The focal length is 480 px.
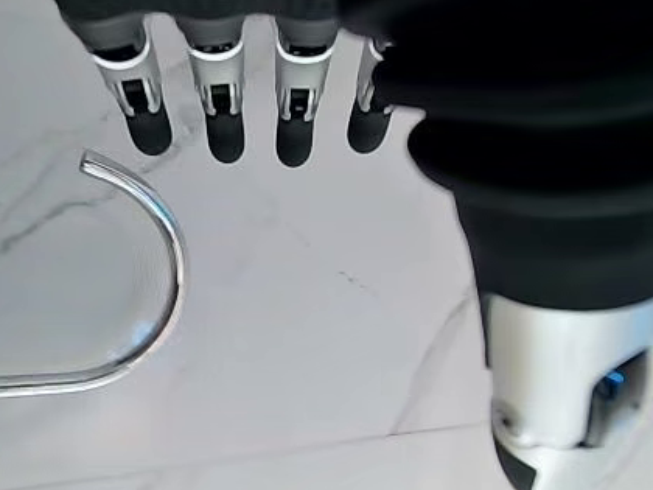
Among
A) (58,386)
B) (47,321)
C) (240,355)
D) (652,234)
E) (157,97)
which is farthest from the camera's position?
(240,355)

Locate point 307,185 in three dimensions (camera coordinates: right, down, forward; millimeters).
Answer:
(-26, -77, 651)

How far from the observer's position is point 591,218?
0.065 m

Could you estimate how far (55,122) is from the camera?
1.688 feet

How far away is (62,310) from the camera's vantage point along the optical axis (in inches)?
19.64

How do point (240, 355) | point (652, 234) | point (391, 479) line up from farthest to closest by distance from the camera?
point (391, 479), point (240, 355), point (652, 234)

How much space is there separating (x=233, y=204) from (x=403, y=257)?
26.9cm

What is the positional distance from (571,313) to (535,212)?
2.8cm

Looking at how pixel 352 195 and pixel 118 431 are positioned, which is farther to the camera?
pixel 352 195

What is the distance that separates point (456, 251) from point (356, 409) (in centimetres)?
29.4

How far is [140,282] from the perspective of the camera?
1.778 feet

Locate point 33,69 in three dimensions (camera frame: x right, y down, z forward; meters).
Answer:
(-0.305, -0.182, 0.509)

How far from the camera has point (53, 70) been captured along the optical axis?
0.519 m

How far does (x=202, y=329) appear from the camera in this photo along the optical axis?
0.565 metres

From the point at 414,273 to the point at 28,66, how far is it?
21.37 inches

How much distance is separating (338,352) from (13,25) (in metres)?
0.524

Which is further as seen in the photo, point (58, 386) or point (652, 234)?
point (58, 386)

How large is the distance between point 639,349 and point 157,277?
0.523 meters

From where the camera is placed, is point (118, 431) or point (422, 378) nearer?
point (118, 431)

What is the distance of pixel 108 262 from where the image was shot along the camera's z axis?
0.527 meters

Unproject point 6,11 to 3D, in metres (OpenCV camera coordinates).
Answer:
(-0.325, -0.236, 0.502)

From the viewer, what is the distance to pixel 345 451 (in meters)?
0.650

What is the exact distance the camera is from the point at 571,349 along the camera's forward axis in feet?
0.287
